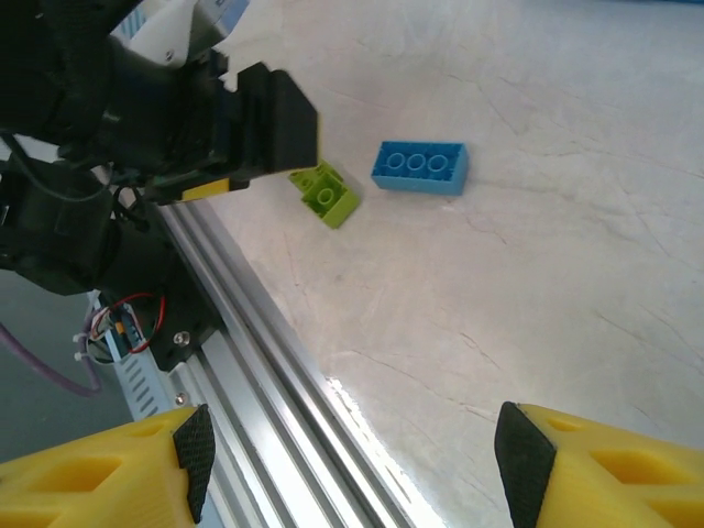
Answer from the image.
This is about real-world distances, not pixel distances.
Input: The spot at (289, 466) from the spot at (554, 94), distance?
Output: approx. 31.9 cm
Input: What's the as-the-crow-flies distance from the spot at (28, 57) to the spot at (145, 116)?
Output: approx. 5.6 cm
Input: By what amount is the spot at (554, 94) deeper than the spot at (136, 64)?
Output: approx. 10.2 cm
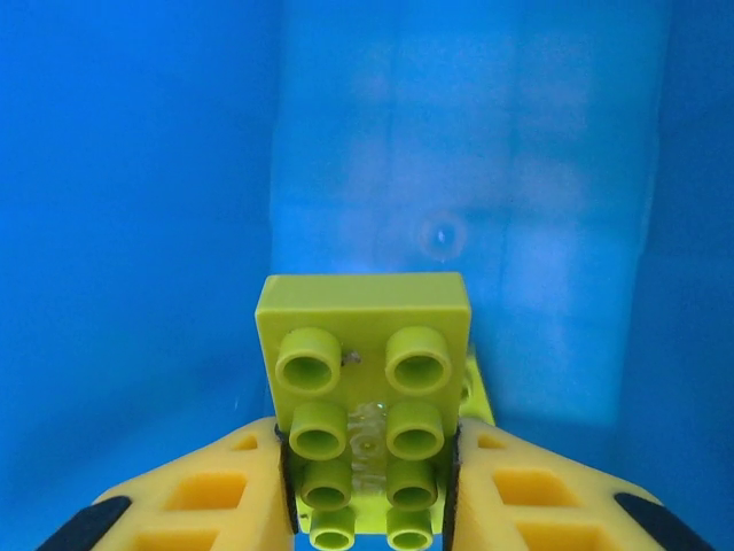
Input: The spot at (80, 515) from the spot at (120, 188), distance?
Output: approx. 6.8 cm
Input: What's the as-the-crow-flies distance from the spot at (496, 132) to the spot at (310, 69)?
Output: approx. 6.9 cm
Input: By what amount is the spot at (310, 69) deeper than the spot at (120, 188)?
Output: approx. 6.1 cm
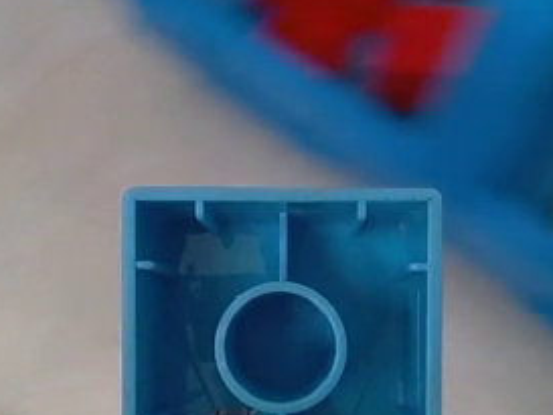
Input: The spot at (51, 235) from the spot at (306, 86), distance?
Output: approx. 12.6 cm
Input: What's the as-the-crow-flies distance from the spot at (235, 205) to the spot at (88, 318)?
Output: approx. 24.4 cm
